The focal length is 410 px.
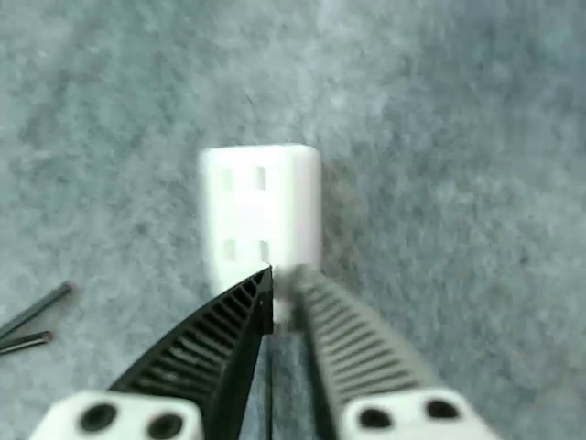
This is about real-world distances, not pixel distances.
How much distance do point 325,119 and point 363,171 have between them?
0.81 inches

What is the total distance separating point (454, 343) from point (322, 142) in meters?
0.07

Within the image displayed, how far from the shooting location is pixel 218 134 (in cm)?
14.0

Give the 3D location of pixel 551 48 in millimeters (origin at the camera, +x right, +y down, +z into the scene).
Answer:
(72, -48, 115)

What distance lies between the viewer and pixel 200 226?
0.14 metres

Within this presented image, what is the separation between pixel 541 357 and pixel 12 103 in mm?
202

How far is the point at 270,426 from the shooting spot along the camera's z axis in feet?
0.47

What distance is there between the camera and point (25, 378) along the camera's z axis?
0.17 m

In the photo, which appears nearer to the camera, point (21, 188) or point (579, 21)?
point (579, 21)

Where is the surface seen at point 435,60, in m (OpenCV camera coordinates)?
(0.042, -0.047, 0.122)

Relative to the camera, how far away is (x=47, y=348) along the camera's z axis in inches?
6.38

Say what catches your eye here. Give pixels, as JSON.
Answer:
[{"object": "white socket block", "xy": [260, 197]}]

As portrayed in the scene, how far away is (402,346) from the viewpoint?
92 mm

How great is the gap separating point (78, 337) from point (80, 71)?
99 mm

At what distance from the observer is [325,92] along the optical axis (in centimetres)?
13.1

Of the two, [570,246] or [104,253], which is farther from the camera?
[104,253]

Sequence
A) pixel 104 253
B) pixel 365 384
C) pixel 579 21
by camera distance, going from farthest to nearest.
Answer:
pixel 104 253 → pixel 579 21 → pixel 365 384

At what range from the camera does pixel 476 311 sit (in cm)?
12.5
